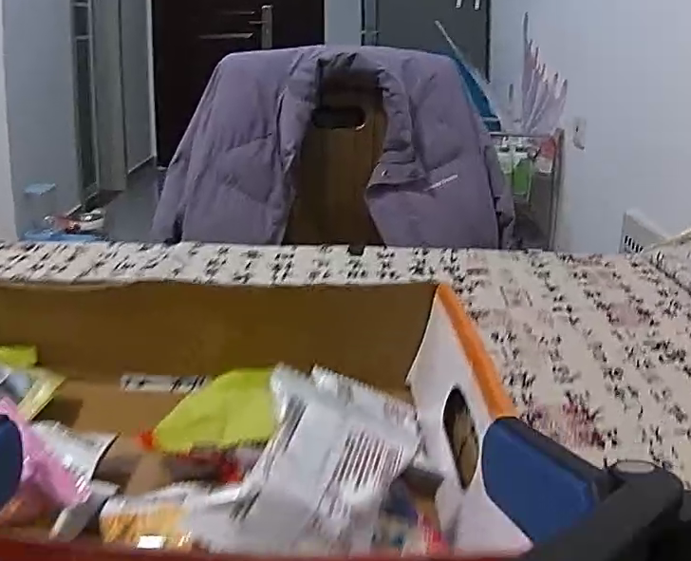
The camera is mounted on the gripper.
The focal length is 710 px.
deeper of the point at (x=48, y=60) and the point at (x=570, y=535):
the point at (x=48, y=60)
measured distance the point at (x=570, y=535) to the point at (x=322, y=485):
6.3 inches
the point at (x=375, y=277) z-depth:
24.6 inches
